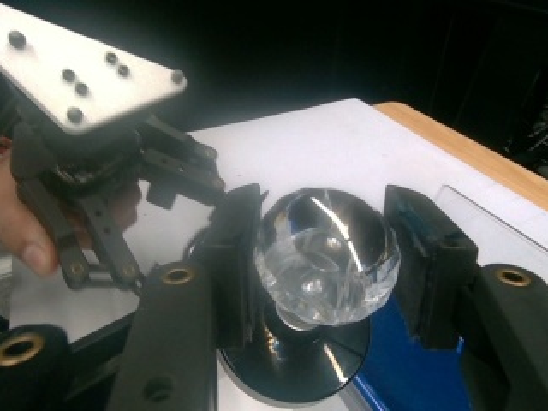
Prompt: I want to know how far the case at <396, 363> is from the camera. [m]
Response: 0.237 m.

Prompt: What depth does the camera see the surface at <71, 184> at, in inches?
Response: Roughly 7.3 in.

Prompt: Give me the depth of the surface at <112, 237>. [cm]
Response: It's about 18.6 cm away.

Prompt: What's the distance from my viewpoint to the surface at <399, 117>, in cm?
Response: It's roughly 60.9 cm from the lens.

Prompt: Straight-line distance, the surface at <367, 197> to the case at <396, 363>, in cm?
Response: 20.0 cm or so.

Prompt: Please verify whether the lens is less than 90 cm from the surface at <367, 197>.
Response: Yes

